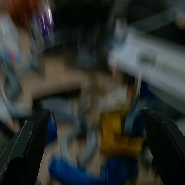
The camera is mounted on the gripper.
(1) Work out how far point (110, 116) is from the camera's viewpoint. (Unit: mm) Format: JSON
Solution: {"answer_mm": 180}
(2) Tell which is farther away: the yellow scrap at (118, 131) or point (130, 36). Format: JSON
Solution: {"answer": "point (130, 36)"}
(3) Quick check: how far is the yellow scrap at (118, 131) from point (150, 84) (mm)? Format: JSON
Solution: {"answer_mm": 67}
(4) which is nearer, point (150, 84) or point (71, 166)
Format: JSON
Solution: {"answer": "point (71, 166)"}
